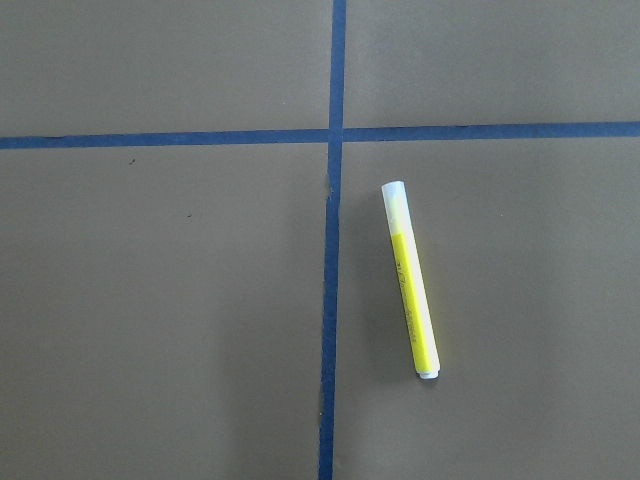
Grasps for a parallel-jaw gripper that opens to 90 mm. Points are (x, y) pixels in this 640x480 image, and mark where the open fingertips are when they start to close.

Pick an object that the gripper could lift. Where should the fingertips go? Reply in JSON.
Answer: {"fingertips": [[383, 282], [437, 272]]}

